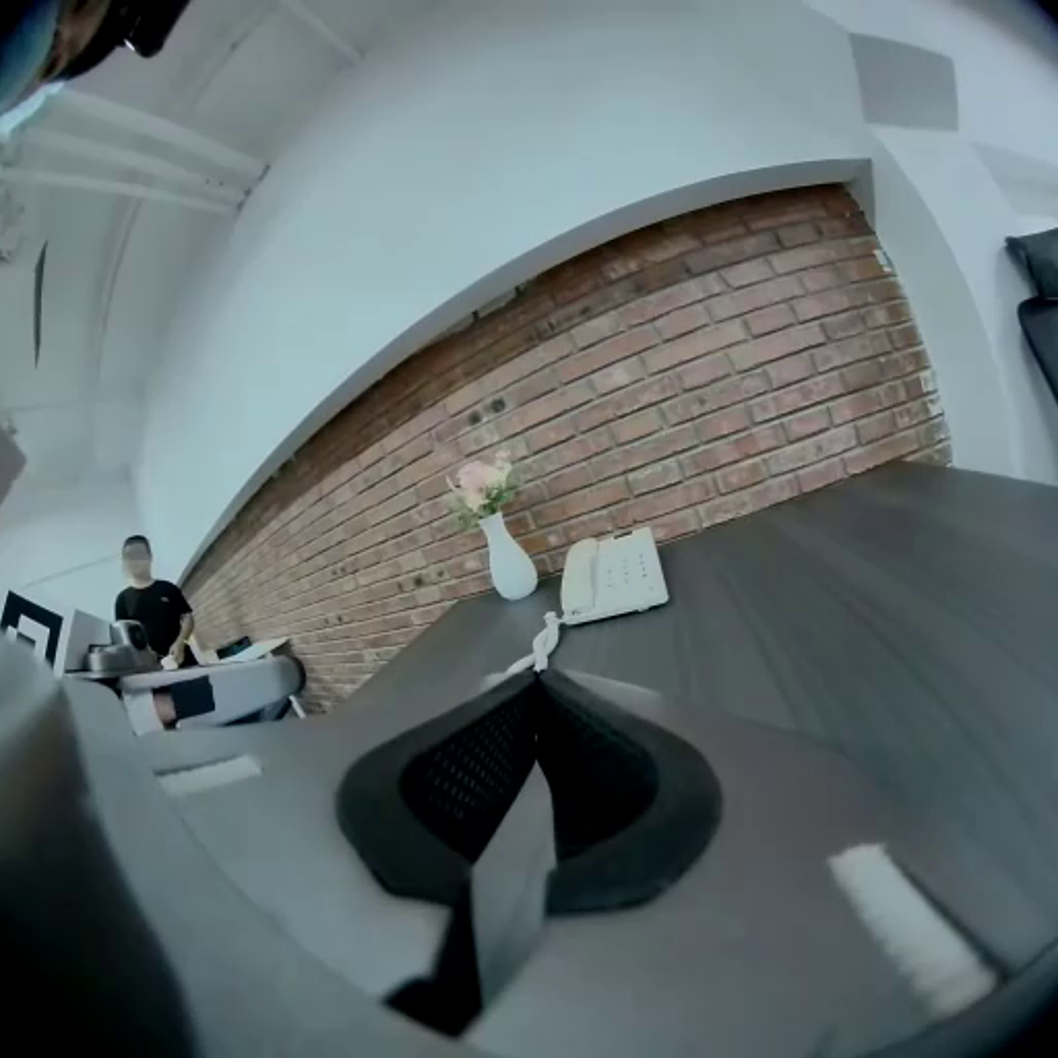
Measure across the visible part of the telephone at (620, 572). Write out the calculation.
Real span ≈ 16.9 cm
Edge pixels: (562, 585), (659, 565)
Span in the image = √((659 − 562)² + (585 − 565)²) = 99 px
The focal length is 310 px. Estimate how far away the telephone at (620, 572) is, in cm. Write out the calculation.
Depth = focal length × real span / span in the image = 310 × 16.9 / 99 = 52.9 cm
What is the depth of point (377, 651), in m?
1.114
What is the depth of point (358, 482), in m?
0.945
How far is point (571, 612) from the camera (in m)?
0.491
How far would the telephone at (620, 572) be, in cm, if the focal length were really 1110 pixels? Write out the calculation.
Depth = focal length × real span / span in the image = 1110 × 16.9 / 99 = 189.5 cm
